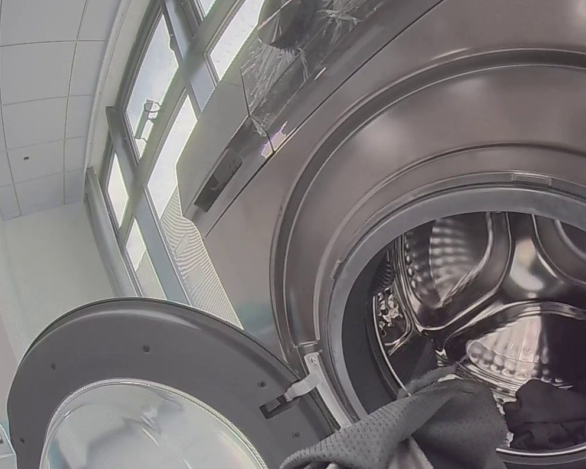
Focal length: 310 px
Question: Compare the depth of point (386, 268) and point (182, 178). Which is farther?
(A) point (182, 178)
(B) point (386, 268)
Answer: A

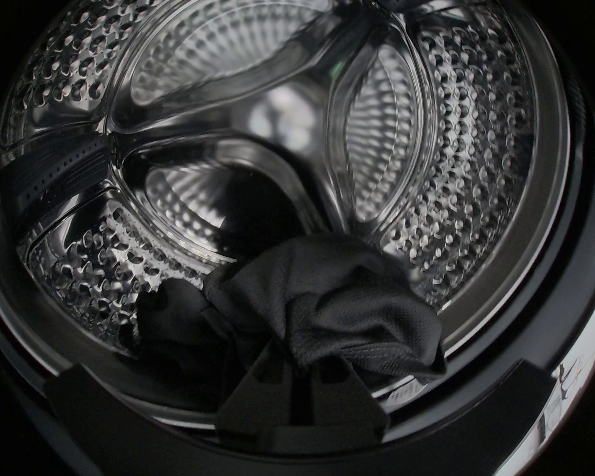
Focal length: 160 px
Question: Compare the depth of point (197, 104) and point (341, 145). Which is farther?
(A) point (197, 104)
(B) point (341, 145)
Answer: B

